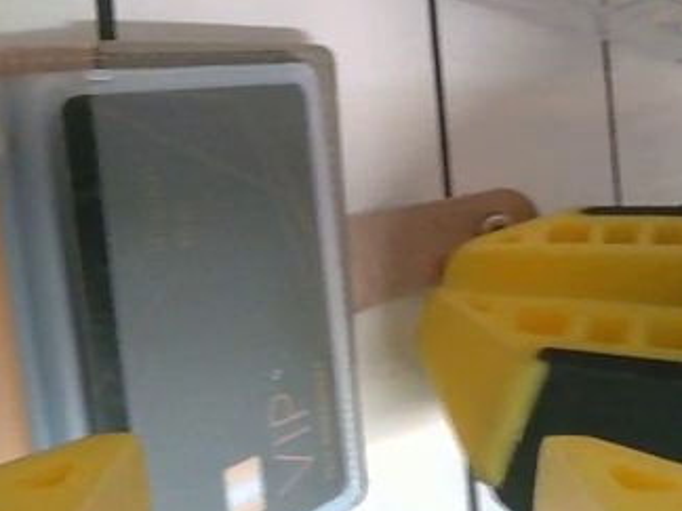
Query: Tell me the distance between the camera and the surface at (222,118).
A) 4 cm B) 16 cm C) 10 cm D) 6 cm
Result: B
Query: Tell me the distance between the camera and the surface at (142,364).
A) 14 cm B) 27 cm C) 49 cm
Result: A
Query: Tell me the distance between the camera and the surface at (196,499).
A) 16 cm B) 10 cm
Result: A
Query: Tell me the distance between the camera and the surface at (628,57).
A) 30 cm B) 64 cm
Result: A
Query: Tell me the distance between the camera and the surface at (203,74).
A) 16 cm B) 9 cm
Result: A
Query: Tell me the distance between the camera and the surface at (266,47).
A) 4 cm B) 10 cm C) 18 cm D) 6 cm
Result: C
